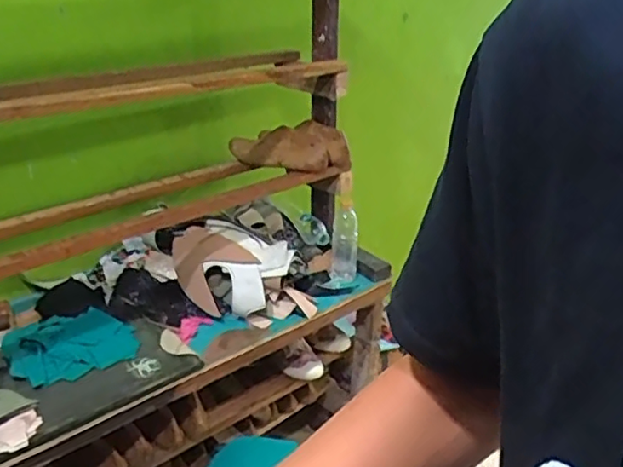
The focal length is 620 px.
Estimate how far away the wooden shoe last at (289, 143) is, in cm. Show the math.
Endpoints: (229, 150), (347, 144)
Real size ~ 26.4 cm
Apparent size = sqrt((347 - 229)**2 + (150 - 144)**2) = 118 px
Distance = focal length * real size / apparent size = 620 * 26.4 / 118 = 138.7 cm
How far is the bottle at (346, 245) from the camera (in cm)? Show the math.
Endpoints: (347, 197), (342, 283)
Real size ~ 19.6 cm
Apparent size = sqrt((347 - 342)**2 + (283 - 197)**2) = 86 px
Distance = focal length * real size / apparent size = 620 * 19.6 / 86 = 141.3 cm
